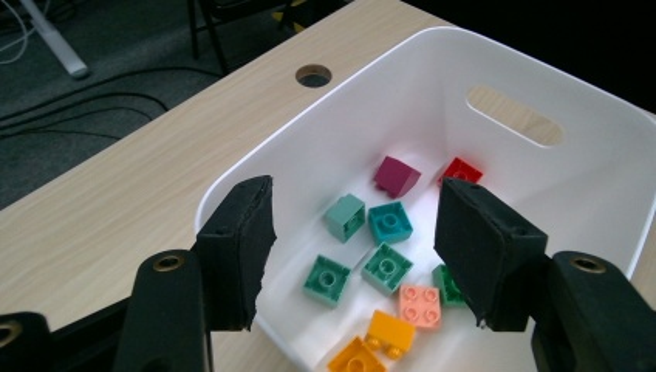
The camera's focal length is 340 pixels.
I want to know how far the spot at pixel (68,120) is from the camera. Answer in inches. roughly 49.3 in
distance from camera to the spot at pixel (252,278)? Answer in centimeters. roughly 8.0 cm
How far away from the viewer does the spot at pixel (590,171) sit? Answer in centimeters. roughly 25.5 cm
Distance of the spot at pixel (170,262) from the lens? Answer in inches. roughly 2.7 in
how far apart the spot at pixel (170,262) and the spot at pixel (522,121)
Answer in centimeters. roughly 45.6 cm
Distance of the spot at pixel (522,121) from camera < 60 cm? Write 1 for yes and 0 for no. 1
